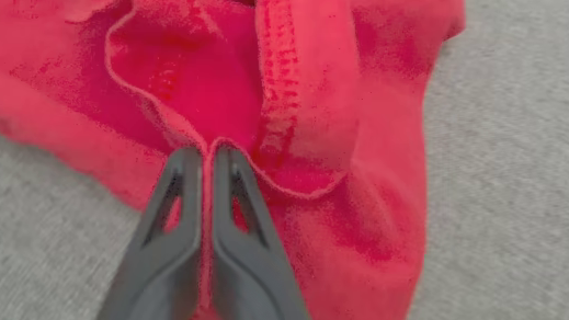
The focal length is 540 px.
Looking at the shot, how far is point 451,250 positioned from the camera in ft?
0.49

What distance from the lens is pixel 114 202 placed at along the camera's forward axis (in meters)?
0.15

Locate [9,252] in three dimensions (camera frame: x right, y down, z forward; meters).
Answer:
(-0.072, 0.024, 0.133)

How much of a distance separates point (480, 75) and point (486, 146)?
0.03 metres

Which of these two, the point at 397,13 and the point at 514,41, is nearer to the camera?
the point at 397,13

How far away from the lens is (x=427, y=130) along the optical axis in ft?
0.57

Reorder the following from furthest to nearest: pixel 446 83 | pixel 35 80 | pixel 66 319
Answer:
1. pixel 446 83
2. pixel 35 80
3. pixel 66 319

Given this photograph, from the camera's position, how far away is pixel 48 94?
0.492 ft

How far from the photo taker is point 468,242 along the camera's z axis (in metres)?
0.15

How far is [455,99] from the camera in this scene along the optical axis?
0.18 m

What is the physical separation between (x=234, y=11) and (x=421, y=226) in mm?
74

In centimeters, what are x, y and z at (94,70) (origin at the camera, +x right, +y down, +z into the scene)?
(-5.7, -2.7, 15.6)

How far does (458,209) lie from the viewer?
0.513 ft

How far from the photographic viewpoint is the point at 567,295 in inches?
5.73

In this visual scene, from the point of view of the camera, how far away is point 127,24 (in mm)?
140

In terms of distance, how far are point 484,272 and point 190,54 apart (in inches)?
3.75

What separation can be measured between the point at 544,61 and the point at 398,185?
99 mm

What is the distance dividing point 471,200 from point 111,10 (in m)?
0.11

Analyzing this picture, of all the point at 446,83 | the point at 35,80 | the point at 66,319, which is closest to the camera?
the point at 66,319

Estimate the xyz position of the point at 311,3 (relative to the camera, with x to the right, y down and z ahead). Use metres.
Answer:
(0.006, -0.036, 0.124)

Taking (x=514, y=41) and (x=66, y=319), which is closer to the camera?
(x=66, y=319)
